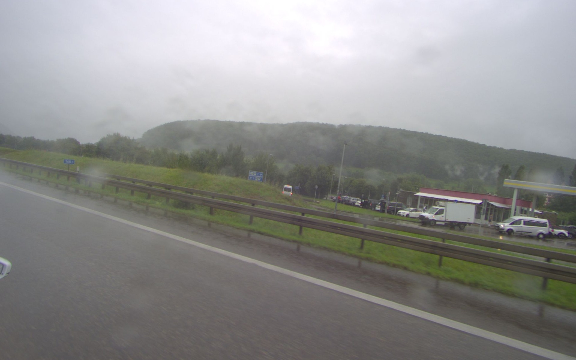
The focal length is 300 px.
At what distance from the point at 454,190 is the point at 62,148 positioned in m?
52.3

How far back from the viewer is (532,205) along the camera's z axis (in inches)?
1832

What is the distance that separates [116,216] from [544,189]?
53.5 m

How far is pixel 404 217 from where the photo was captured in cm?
3861

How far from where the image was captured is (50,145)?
52.9 feet

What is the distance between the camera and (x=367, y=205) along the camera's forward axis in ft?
163

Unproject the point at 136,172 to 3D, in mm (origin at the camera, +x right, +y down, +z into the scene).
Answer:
(-9960, -955, 19331)

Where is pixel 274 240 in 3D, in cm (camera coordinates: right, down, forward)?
(-46, 153, 899)

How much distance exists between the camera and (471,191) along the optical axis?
155ft

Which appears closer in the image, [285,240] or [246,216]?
[285,240]

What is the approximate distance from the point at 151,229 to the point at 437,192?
53.9 metres

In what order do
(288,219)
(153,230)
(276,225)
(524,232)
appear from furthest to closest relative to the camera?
(524,232) > (276,225) > (288,219) > (153,230)

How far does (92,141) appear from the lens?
18.4 metres

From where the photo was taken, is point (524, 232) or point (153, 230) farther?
point (524, 232)

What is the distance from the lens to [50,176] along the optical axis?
1915 cm

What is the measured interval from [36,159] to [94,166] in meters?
9.57

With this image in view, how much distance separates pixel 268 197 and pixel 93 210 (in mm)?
7723

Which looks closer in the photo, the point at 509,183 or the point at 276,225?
the point at 276,225

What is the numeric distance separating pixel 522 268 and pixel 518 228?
36127 mm

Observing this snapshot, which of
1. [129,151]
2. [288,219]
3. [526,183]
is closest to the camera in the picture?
[288,219]

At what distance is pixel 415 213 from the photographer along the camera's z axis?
141 feet

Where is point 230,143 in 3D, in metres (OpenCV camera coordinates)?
(-12.37, -8.87, 61.89)

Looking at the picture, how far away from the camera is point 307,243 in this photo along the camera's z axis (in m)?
8.44
